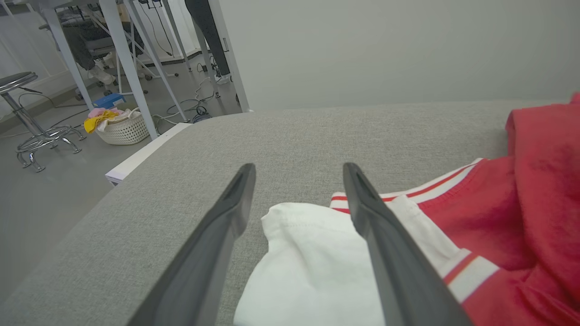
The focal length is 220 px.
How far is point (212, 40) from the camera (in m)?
1.224
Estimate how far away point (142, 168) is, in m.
0.338
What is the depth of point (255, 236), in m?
0.193
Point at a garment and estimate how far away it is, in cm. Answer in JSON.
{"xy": [202, 14], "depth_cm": 114.8}
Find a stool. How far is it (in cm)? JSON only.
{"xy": [47, 137], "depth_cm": 119.7}
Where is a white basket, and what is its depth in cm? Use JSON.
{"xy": [125, 131], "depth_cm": 112.0}
